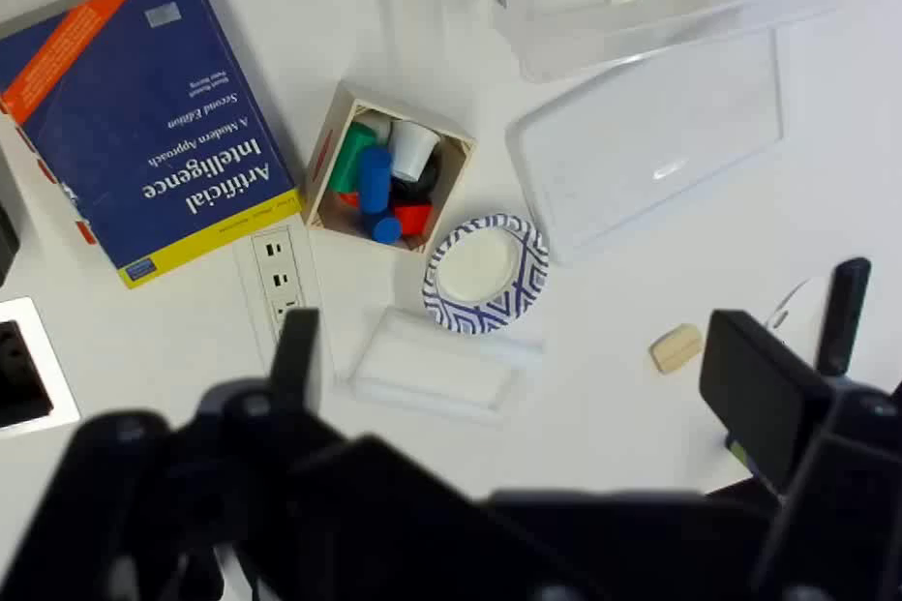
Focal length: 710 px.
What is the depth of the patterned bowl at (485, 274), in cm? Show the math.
Physical size ~ 15.2 cm
Edges: (437, 323), (533, 226)
Size in pixels = sqrt((533 - 437)**2 + (323 - 226)**2) = 136 px
Depth = focal length * physical size / size in pixels = 710 * 15.2 / 136 = 79.4 cm
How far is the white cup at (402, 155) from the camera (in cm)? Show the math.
Physical size ~ 5.1 cm
Edges: (393, 175), (418, 125)
Size in pixels = sqrt((418 - 393)**2 + (175 - 125)**2) = 56 px
Depth = focal length * physical size / size in pixels = 710 * 5.1 / 56 = 64.7 cm
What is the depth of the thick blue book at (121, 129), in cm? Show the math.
Physical size ~ 18.6 cm
Edges: (41, 167), (243, 73)
Size in pixels = sqrt((243 - 41)**2 + (167 - 73)**2) = 223 px
Depth = focal length * physical size / size in pixels = 710 * 18.6 / 223 = 59.2 cm
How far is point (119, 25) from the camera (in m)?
0.56
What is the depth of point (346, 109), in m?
0.64
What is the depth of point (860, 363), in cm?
111.8
